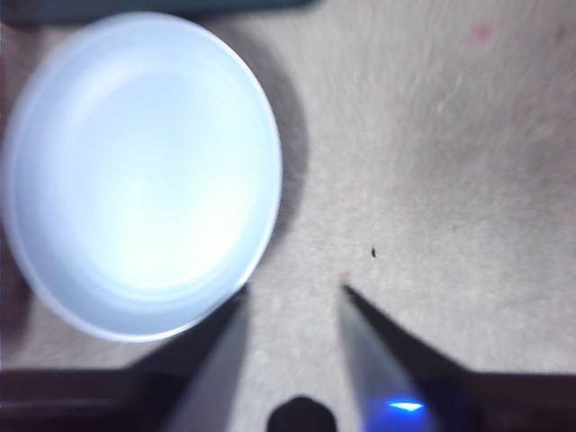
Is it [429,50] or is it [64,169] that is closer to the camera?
[429,50]

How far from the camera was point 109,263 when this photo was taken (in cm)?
28.9

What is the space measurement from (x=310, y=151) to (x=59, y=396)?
0.681ft

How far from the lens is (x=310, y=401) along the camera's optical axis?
245 mm

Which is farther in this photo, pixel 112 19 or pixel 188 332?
pixel 112 19

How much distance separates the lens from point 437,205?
8.84 inches

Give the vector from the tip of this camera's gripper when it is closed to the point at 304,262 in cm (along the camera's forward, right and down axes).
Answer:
(12.4, 0.5, -0.1)

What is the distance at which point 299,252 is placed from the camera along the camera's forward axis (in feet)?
0.816

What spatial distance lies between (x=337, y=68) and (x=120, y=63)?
0.151m

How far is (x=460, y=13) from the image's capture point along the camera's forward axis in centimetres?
22.4

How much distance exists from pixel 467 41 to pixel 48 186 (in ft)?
0.954

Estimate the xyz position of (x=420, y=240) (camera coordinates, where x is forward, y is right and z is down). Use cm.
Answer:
(22.7, 7.0, 1.5)

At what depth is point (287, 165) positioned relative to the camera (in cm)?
25.2

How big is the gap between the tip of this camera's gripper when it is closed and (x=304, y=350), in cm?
13.4

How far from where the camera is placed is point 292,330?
0.249 metres

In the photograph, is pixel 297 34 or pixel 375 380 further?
pixel 297 34

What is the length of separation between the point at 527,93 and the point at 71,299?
0.296 metres

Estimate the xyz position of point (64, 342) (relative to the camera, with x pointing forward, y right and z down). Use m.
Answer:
(0.306, -0.173, 0.096)

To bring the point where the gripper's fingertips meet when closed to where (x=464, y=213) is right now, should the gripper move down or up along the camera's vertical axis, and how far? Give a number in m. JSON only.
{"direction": "up", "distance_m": 0.030}

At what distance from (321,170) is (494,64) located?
4.27 inches

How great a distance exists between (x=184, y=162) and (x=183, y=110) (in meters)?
0.036

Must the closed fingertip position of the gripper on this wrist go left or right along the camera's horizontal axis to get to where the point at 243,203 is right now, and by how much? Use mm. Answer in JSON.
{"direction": "left", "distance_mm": 34}

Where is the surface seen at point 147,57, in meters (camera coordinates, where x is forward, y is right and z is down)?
(0.273, -0.099, -0.106)

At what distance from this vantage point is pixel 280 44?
0.837 ft

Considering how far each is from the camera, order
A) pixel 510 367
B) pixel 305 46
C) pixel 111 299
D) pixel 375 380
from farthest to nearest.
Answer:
1. pixel 111 299
2. pixel 305 46
3. pixel 510 367
4. pixel 375 380

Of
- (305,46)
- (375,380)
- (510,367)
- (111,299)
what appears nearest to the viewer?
(375,380)

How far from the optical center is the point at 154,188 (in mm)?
279
